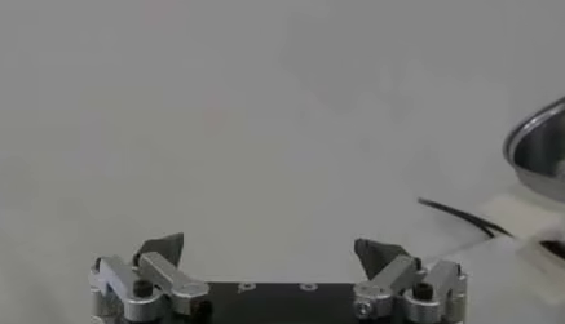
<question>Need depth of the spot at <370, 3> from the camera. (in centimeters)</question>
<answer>The distance between the lens and the spot at <370, 3> is 62.1 centimetres.</answer>
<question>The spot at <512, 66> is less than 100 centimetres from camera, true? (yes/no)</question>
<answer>yes</answer>
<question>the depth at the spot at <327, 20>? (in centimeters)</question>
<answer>The spot at <327, 20> is at a depth of 62.2 centimetres.</answer>
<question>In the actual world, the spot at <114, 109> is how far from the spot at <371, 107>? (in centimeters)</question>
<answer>The Euclidean distance from the spot at <114, 109> to the spot at <371, 107> measures 39.0 centimetres.</answer>
